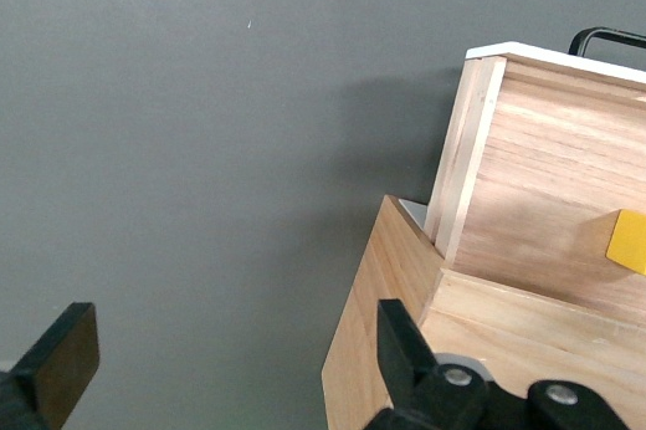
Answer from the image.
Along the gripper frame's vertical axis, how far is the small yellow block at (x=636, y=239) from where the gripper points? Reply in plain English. It's 3.8 centimeters down in the gripper's frame.
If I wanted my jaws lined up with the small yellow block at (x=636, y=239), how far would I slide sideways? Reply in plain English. 33.4 centimeters to the right, approximately.
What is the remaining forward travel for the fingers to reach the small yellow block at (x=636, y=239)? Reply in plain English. About 25.6 centimeters along the axis.
